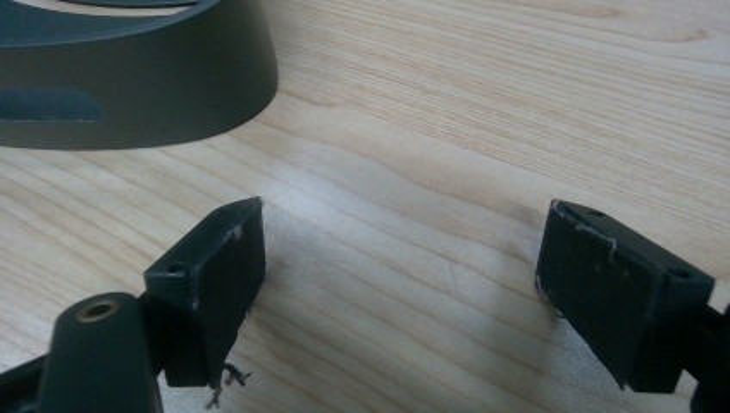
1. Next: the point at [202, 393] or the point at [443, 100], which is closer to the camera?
point at [202, 393]
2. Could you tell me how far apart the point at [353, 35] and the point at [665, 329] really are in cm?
14.0
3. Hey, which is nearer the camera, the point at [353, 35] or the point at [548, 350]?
point at [548, 350]
